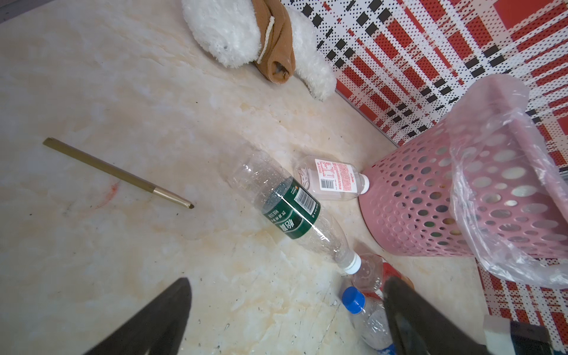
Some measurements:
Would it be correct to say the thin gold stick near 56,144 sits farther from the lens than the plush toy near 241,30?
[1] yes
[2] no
2
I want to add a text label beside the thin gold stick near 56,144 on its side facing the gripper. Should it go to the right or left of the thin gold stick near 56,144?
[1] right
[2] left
1
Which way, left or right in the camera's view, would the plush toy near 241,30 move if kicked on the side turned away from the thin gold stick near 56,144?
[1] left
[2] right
1
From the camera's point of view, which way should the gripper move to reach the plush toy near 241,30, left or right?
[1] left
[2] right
1
